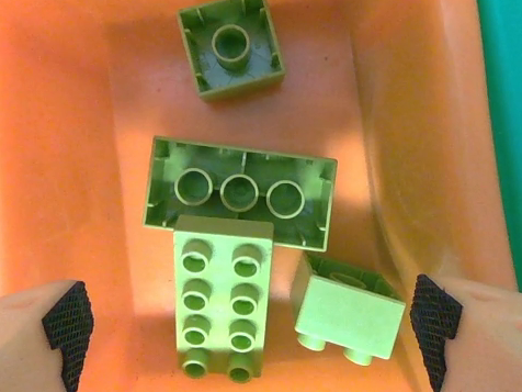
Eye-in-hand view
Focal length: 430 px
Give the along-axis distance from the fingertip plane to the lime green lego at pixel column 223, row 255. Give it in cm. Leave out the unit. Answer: 3.6
